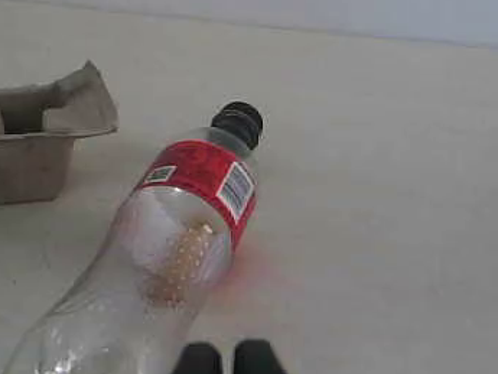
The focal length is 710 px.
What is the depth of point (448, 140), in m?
0.522
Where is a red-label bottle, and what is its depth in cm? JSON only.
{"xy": [152, 266], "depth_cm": 32.8}
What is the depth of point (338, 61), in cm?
61.8
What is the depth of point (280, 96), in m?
0.558
